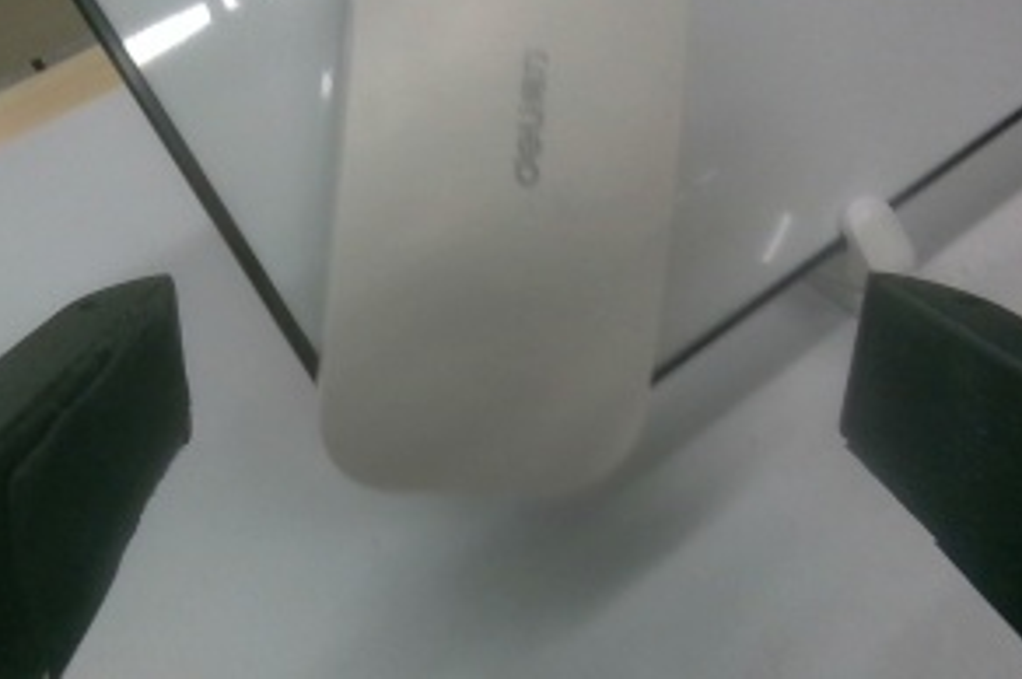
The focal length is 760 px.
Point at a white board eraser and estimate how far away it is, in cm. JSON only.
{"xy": [516, 61], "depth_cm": 13.2}
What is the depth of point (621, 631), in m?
0.17
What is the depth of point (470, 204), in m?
0.13
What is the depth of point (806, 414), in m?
0.19
